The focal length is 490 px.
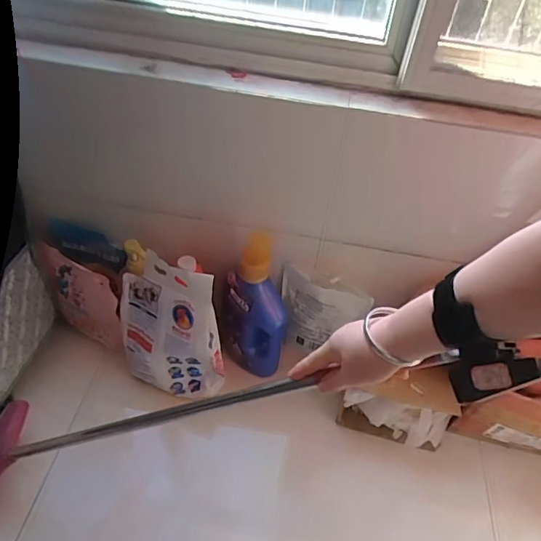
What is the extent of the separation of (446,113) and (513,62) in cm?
18.0

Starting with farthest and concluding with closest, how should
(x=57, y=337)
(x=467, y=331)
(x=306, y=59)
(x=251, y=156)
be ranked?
(x=57, y=337) → (x=251, y=156) → (x=306, y=59) → (x=467, y=331)

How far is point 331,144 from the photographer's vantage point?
818mm

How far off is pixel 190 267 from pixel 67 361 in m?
0.391

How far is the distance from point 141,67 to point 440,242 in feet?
1.987

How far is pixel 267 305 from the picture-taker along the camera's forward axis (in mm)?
920

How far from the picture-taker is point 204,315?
863mm

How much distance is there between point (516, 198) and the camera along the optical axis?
0.834 m

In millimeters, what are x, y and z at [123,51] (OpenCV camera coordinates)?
(-246, -364, 813)

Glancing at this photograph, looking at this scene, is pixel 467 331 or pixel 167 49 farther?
pixel 167 49

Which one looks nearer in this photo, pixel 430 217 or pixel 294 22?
pixel 294 22

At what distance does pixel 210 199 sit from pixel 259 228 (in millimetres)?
112

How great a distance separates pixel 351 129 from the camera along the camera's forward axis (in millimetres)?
785

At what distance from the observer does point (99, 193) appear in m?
0.925

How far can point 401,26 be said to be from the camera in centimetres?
84.7

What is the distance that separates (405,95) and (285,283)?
0.421 metres

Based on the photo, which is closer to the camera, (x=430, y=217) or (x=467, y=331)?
(x=467, y=331)

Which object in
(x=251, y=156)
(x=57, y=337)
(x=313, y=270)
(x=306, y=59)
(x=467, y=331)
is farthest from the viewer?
(x=57, y=337)

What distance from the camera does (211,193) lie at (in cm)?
92.8

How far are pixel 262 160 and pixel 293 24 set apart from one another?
0.731ft

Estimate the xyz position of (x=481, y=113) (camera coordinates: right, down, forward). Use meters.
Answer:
(0.325, -0.242, 0.749)

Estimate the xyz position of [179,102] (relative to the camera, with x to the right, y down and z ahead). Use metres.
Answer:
(-0.151, -0.276, 0.804)

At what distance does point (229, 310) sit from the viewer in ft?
3.232
